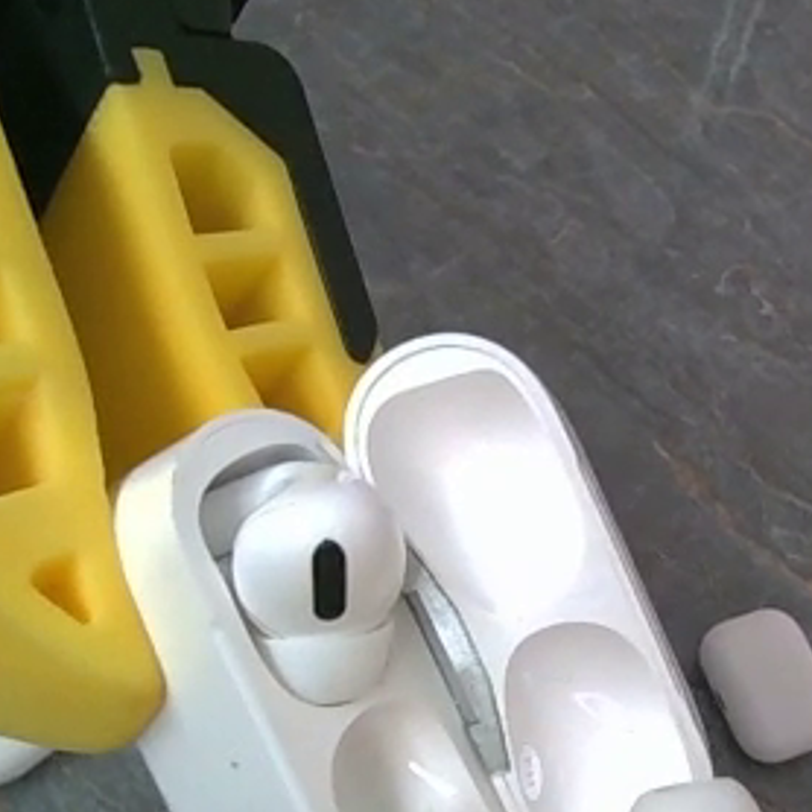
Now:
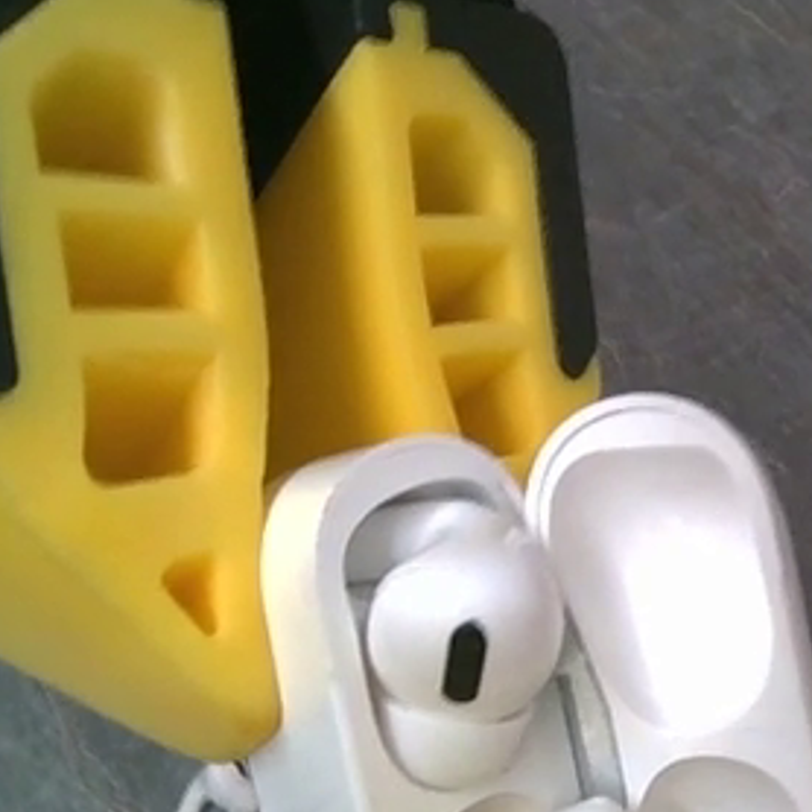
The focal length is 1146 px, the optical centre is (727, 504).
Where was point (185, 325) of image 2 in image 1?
moved
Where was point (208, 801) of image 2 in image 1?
out of view
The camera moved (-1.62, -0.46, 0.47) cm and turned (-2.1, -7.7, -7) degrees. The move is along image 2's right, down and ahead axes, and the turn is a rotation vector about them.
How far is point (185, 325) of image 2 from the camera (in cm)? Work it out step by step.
In image 1: it moved, so can't triangulate
Depth ≈ 9.2 cm
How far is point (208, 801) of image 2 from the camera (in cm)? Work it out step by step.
In image 1: out of view, so can't triangulate
Depth ≈ 35.8 cm
